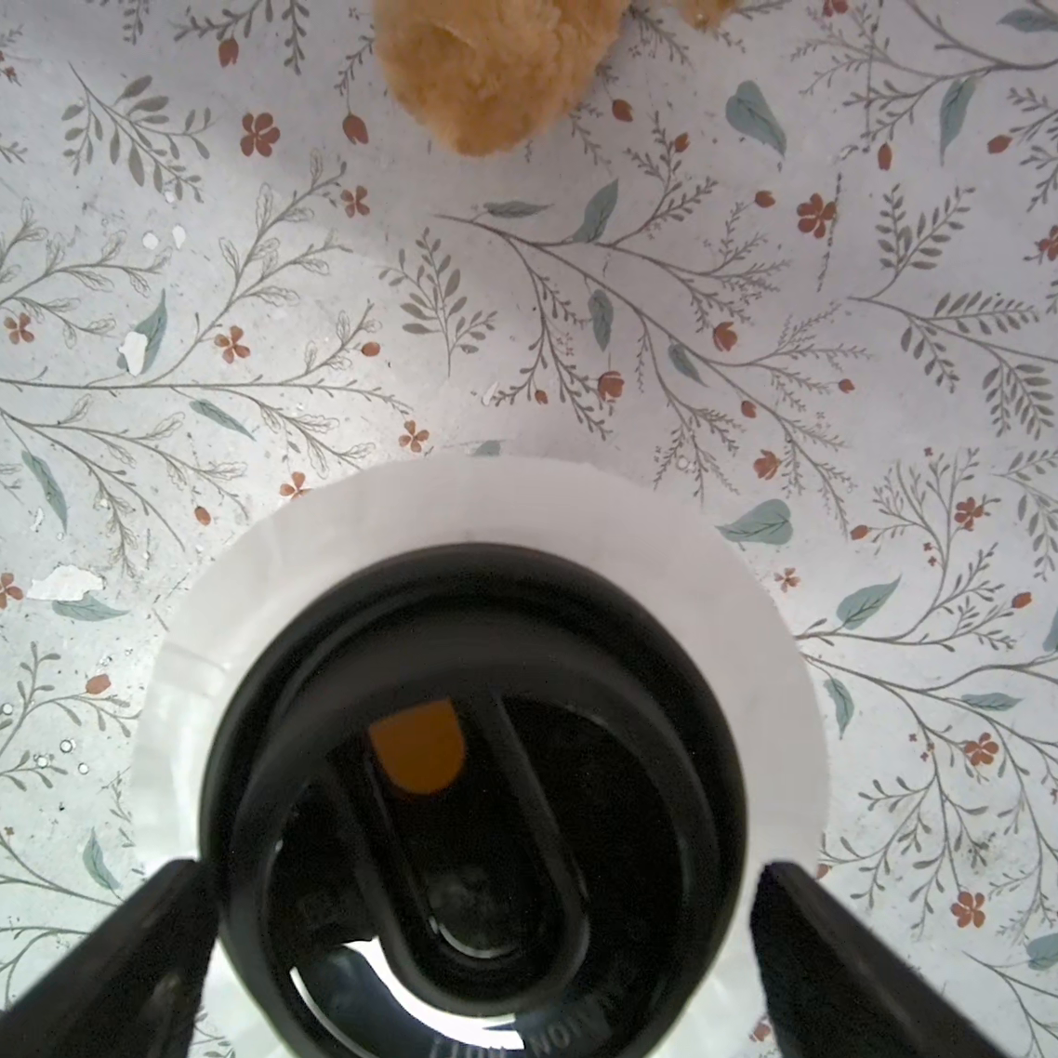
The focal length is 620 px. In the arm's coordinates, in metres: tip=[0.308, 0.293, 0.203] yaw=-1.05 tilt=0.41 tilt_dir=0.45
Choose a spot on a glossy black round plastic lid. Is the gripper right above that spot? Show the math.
Glossy black round plastic lid: at (522, 985)
Spot straight below the gripper: (484, 874)
Gap right in the image ≈ 0.007 m
Gap up in the image ≈ -0.016 m
Image right, in the arm's axes = (cos(yaw), sin(yaw)) = (cos(-1.05), sin(-1.05)) = (0.498, -0.867)
Image up, in the arm's axes = (-sin(yaw), cos(yaw)) = (0.867, 0.498)
Move = gap right * image right + gap up * image up = 0.007 * (0.498, -0.867) + (-0.016) * (0.867, 0.498) = (-0.010, -0.014) m
New position = tip + move = (0.308, 0.293) + (-0.010, -0.014) = (0.298, 0.279) m
Distance to move = sqrt((-0.010)^2 + (-0.014)^2) = 0.017 m
Lined up (within 0.02 m)? 0.017 < 0.02, so yes
